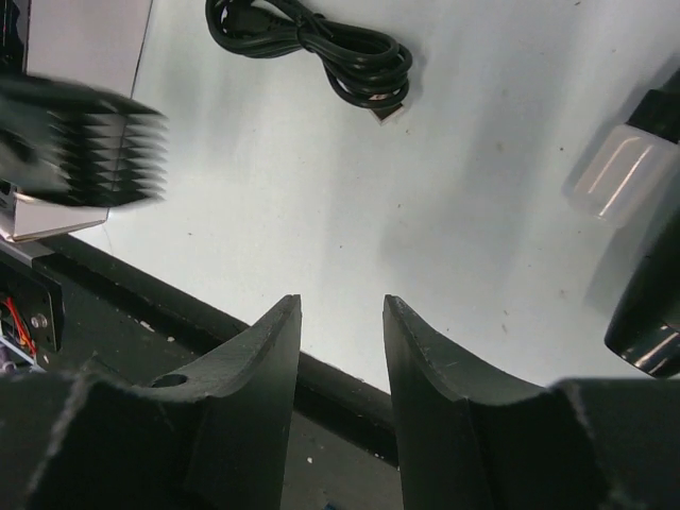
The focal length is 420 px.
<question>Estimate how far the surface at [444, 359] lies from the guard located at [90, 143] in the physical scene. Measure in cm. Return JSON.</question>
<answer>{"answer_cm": 14.4}</answer>
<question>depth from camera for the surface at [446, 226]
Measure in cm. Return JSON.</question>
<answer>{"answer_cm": 18.3}</answer>
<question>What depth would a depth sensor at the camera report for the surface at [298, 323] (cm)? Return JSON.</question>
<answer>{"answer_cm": 14.0}</answer>
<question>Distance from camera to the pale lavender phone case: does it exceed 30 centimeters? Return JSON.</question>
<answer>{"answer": null}</answer>
